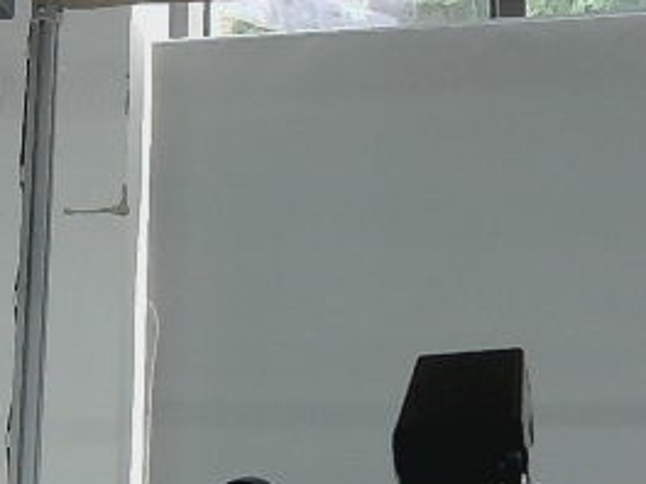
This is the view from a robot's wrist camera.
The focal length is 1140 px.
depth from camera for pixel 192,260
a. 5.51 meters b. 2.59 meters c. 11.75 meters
b
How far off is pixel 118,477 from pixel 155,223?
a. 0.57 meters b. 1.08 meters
a
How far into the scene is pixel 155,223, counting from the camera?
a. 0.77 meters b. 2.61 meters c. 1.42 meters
b
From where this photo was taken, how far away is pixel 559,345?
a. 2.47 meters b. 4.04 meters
a
